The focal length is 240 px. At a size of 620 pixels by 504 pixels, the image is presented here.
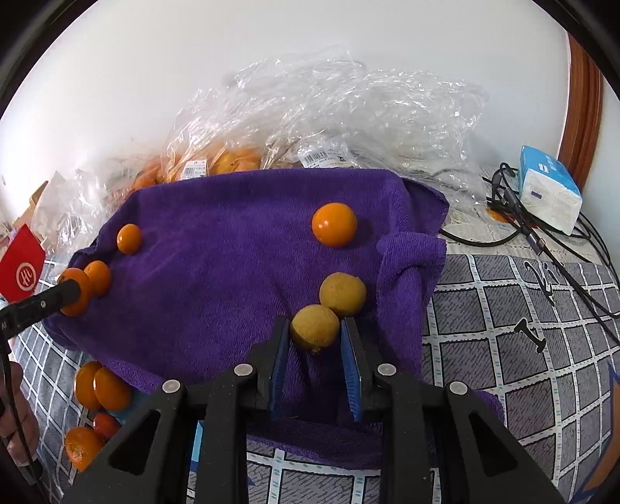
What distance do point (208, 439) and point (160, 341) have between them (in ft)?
0.407

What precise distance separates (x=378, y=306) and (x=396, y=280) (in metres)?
0.018

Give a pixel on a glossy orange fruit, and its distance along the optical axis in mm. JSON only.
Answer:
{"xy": [334, 224], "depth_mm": 166}

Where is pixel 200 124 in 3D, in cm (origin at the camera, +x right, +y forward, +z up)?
(-16.7, 27.6, 20.3)

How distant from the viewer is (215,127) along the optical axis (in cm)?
28.0

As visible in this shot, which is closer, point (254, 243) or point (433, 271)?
point (433, 271)

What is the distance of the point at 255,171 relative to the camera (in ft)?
0.717

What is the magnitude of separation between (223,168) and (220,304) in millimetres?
188

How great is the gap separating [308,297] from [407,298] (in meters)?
0.065

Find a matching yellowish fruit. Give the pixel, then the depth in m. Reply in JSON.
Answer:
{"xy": [343, 293], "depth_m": 0.130}

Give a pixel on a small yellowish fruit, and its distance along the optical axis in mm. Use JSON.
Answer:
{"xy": [315, 328], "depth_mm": 109}

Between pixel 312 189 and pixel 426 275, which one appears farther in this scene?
pixel 312 189

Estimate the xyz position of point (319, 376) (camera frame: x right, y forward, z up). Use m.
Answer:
(0.002, 0.117, -0.059)

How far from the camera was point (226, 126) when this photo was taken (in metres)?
0.280

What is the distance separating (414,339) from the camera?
98mm

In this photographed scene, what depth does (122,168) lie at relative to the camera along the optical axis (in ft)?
0.920

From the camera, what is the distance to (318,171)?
8.09 inches

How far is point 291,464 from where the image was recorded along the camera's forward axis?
0.089m

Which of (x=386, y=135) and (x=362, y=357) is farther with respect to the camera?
(x=386, y=135)

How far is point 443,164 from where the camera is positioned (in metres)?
0.236
